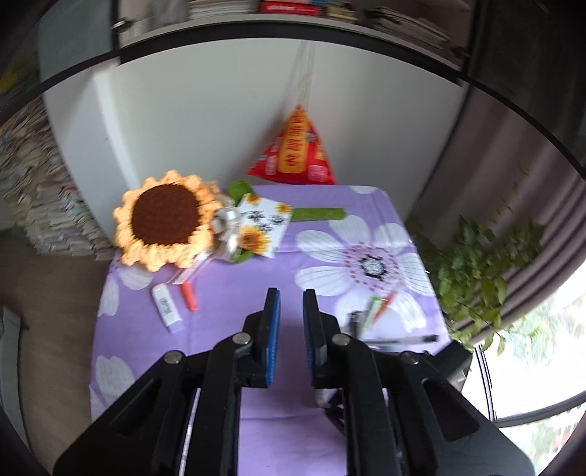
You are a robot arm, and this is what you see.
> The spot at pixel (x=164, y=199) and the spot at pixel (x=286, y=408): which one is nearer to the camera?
The spot at pixel (x=286, y=408).
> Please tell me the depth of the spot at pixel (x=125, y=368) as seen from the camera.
Around 21 cm.
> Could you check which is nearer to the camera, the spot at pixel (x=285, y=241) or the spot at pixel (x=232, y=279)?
The spot at pixel (x=232, y=279).
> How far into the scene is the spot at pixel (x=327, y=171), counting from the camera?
Around 50 cm.
